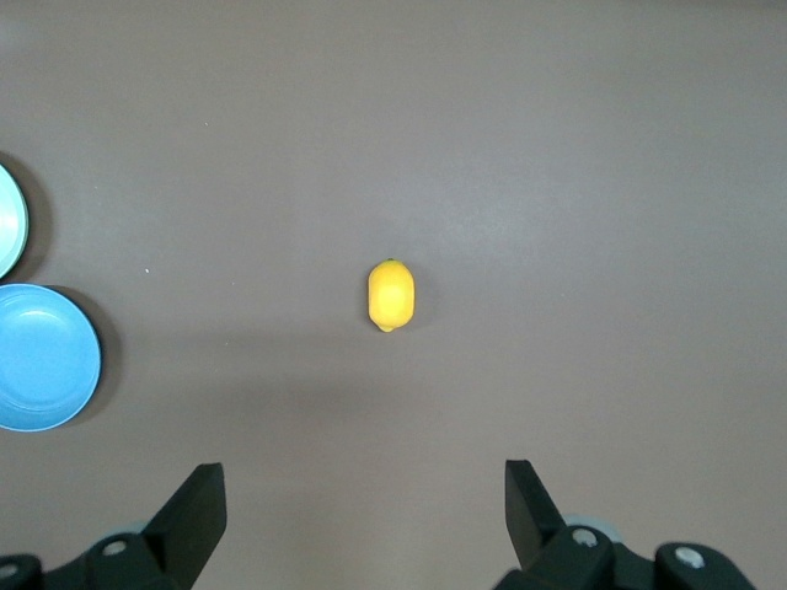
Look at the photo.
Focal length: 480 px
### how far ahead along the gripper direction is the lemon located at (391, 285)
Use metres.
That'd be 0.414m.

